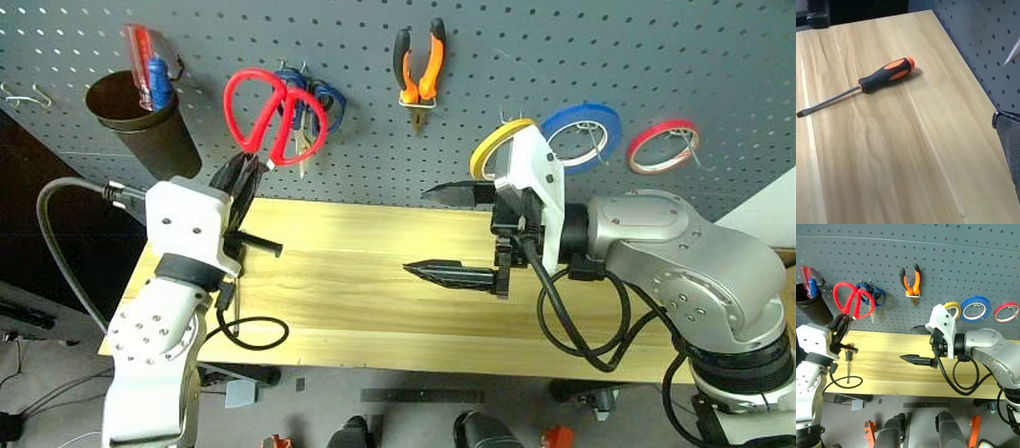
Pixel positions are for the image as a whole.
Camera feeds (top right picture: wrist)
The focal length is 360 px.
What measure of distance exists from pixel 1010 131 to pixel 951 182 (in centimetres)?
32.1

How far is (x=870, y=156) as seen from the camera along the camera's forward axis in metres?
0.433

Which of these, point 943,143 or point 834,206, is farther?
point 943,143

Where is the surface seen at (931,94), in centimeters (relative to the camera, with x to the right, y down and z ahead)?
(3.0, -2.5, 50.9)

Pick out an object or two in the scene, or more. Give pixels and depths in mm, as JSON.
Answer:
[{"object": "slim screwdriver", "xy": [885, 73], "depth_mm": 501}]

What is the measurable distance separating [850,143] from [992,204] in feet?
0.561

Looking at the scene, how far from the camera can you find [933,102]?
498 millimetres

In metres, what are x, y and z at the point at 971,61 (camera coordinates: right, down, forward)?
(0.089, -0.073, 0.540)

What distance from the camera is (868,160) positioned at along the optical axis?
1.411ft

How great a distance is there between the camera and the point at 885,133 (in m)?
0.458

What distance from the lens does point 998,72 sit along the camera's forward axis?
1.552ft

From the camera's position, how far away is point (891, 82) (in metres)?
0.522

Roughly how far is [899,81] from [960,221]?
0.712 ft

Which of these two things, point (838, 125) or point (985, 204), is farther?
point (838, 125)

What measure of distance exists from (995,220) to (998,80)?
0.571 feet

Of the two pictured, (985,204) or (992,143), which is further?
(992,143)

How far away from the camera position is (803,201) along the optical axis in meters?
0.388

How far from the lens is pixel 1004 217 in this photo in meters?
0.395
